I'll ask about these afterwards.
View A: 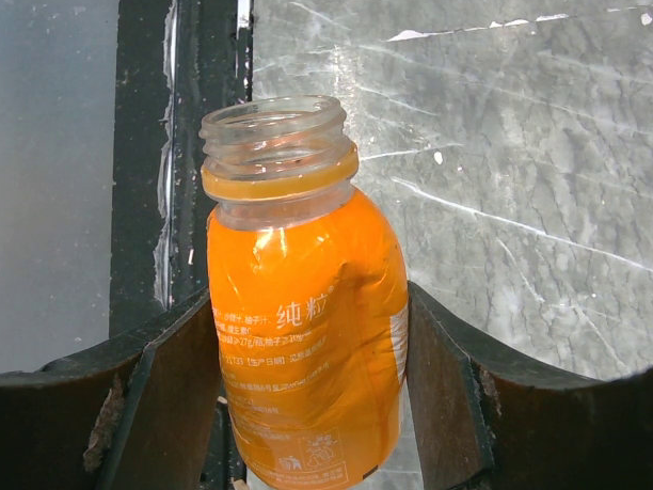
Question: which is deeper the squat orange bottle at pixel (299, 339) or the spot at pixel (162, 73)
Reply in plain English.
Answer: The spot at pixel (162, 73) sits farther back.

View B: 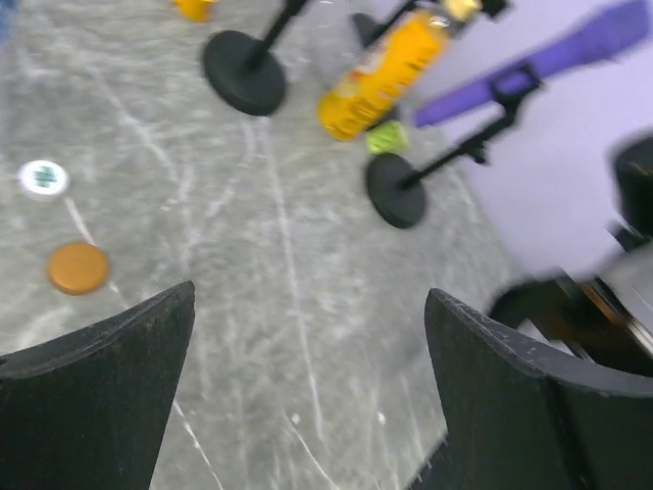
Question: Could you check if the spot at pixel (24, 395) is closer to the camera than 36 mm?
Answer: no

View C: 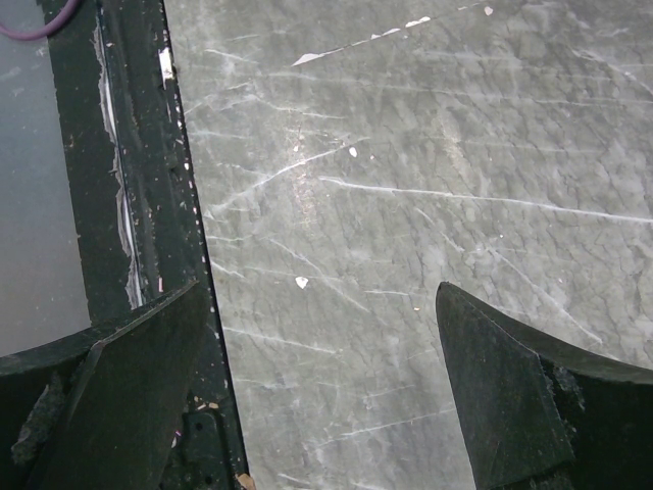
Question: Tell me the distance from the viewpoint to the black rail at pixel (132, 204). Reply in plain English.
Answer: 341 mm, roughly.

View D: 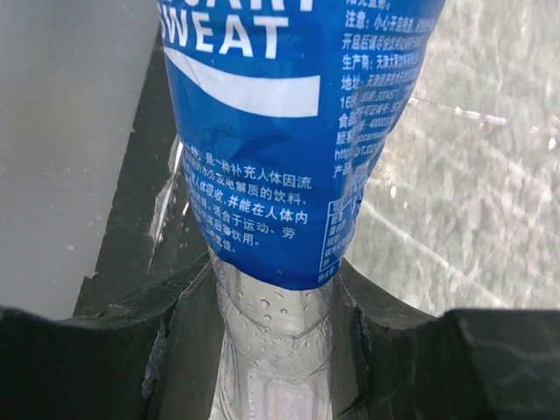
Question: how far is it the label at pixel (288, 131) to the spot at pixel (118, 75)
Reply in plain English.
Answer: Around 339 mm.

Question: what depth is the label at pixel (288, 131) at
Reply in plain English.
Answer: 56 mm.

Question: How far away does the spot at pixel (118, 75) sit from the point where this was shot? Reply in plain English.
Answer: The depth is 330 mm.

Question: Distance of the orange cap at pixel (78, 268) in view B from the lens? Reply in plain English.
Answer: Estimated at 294 mm.

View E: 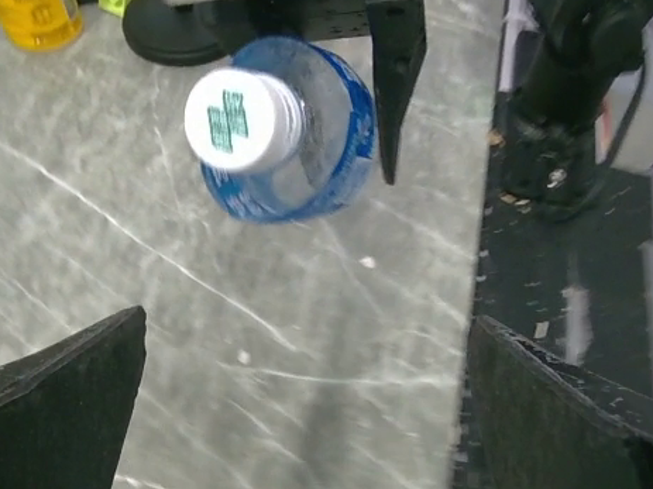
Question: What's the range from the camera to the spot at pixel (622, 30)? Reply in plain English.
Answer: About 342 mm from the camera.

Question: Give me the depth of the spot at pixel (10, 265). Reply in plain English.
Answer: The camera is 374 mm from the spot at pixel (10, 265).

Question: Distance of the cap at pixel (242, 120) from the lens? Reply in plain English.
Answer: Maybe 160 mm.

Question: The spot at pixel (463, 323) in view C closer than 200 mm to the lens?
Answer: yes

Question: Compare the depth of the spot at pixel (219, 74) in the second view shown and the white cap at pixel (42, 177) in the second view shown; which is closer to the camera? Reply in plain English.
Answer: The white cap at pixel (42, 177) in the second view shown is closer.

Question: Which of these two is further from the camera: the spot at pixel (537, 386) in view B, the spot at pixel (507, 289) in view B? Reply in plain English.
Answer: I think the spot at pixel (507, 289) in view B.

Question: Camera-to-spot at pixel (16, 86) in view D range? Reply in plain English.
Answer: I'd estimate 340 mm.

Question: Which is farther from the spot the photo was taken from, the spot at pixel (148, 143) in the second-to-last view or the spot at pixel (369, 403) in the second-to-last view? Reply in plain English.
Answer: The spot at pixel (148, 143) in the second-to-last view is further away.

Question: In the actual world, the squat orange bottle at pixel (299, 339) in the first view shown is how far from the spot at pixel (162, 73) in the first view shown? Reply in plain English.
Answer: About 303 mm.

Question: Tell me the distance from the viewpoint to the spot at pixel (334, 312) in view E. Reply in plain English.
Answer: Depth: 361 mm.

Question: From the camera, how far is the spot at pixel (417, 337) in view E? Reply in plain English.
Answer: About 352 mm from the camera.

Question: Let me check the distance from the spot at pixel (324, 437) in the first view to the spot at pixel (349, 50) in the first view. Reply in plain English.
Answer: Roughly 259 mm in a straight line.

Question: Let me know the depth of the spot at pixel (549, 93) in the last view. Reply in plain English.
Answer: Approximately 420 mm.

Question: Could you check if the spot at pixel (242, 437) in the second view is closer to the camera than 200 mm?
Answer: no

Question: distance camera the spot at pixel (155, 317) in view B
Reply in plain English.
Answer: 115 mm from the camera.

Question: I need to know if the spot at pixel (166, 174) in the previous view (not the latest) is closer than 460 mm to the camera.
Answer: yes

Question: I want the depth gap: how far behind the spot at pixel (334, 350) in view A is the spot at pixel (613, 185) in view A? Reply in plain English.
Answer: Approximately 137 mm.

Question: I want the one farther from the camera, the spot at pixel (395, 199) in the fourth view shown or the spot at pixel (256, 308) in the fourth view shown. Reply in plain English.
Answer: It's the spot at pixel (395, 199) in the fourth view shown.

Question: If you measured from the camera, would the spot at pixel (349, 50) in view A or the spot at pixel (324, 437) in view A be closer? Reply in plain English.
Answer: I'd say the spot at pixel (324, 437) in view A.

